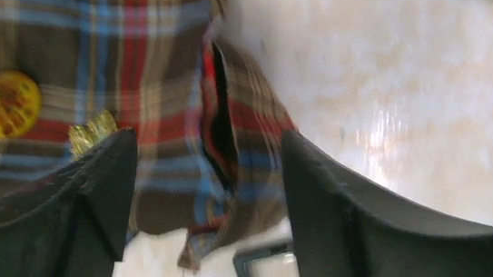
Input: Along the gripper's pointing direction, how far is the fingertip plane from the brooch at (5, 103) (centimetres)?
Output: Approximately 7.1cm.
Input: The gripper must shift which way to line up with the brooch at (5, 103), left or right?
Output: Going by the photo, left.
